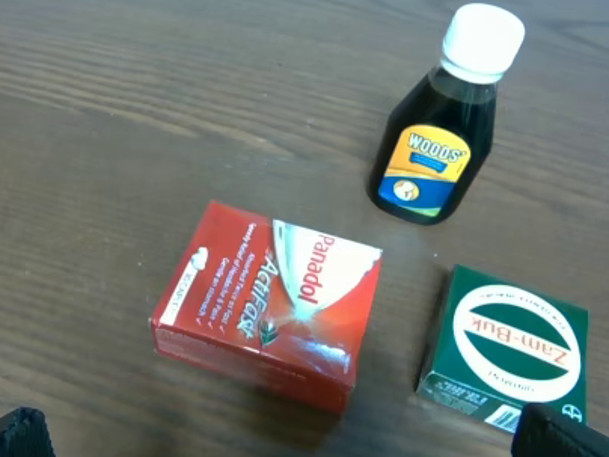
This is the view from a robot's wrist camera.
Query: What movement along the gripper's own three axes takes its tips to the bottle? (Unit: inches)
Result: right: 3.2 inches, then up: 0.7 inches, then forward: 6.6 inches
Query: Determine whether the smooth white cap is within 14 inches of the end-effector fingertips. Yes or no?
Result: yes
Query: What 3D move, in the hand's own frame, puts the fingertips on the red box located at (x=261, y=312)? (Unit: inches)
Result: left: 0.1 inches, then down: 1.5 inches, then forward: 4.0 inches
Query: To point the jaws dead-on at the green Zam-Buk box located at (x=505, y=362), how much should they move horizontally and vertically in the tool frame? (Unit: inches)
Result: right: 3.9 inches, then down: 2.3 inches
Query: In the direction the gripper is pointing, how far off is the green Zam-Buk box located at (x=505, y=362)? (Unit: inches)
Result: 3.8 inches
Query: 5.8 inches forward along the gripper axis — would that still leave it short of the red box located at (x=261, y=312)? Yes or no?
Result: no
